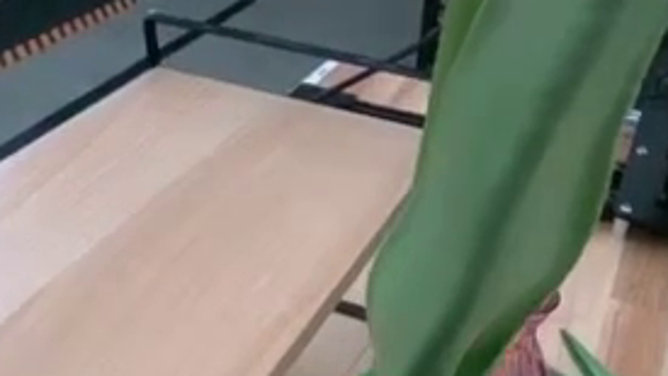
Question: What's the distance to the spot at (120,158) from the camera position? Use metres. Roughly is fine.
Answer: approx. 0.42 m

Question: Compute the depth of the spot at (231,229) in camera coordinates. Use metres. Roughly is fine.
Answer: approx. 0.37 m

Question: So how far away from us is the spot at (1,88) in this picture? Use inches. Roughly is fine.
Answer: approx. 105 in

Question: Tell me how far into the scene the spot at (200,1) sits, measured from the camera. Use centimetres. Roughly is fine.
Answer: approx. 347 cm

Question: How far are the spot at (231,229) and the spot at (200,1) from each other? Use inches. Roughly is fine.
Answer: approx. 128 in

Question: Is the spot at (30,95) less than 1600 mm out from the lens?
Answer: no

